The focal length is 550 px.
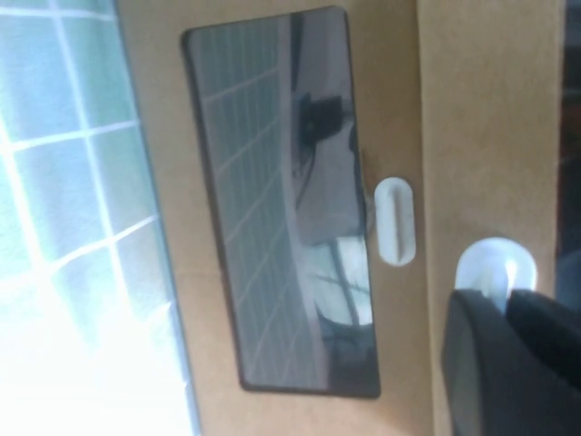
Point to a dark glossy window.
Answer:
(272, 200)

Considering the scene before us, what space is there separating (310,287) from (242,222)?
4.4cm

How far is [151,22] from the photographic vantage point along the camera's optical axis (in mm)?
243

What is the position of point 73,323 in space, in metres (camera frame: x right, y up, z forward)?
(-0.086, -0.041, 0.226)

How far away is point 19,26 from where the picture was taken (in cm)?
20.5

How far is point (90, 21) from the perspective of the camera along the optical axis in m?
0.238

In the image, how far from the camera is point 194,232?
10.58 inches

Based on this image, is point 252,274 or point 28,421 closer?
point 28,421

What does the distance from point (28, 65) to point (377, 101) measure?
13.5 cm

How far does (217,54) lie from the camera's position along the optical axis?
240 millimetres

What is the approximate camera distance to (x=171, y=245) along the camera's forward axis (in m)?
0.275

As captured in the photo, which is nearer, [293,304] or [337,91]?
[337,91]

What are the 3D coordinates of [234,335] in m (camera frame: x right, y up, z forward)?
(-0.025, -0.057, 0.279)

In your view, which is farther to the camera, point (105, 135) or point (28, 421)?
point (105, 135)

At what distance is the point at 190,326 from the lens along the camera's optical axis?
0.287 m

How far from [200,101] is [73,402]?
139 mm

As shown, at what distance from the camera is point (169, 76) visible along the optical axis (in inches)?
9.77
